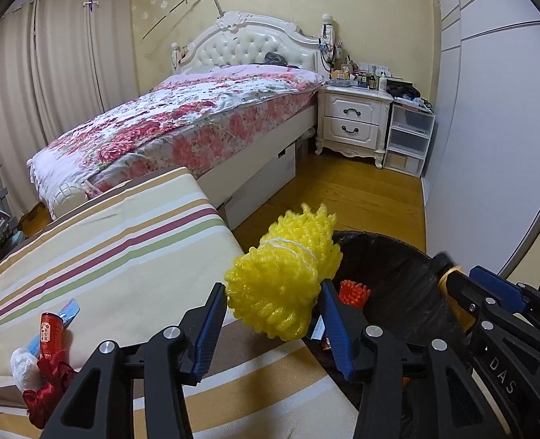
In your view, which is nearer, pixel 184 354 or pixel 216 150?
pixel 184 354

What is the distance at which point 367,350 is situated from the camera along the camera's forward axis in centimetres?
6.5

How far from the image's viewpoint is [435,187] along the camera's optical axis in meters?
1.030

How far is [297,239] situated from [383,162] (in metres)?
1.727

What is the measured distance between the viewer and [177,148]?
62.8cm

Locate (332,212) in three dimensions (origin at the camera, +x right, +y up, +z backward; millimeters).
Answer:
(334, 39, -1211)

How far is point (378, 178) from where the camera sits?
1.465 m

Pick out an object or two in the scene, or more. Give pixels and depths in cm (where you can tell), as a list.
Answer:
- striped table [119, 264]: 18.2 cm
- wardrobe [494, 129]
- yellow foam net [282, 283]
- black-lined trash bin [400, 275]: 27.9 cm
- blue wrapper [68, 311]
- white wad [21, 365]

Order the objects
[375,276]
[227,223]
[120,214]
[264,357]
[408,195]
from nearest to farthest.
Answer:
[264,357] < [120,214] < [375,276] < [227,223] < [408,195]

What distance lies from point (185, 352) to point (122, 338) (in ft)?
0.360

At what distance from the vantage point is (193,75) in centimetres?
177.1

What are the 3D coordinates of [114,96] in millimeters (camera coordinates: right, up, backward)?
(-1933, 1557, -2081)

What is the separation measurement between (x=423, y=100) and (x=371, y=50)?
23.47 inches

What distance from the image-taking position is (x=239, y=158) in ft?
3.061

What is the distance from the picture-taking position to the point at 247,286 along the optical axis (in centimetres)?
10.7

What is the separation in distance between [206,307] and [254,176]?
1.059 metres

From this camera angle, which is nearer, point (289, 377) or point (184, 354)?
point (184, 354)

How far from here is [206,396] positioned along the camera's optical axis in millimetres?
102
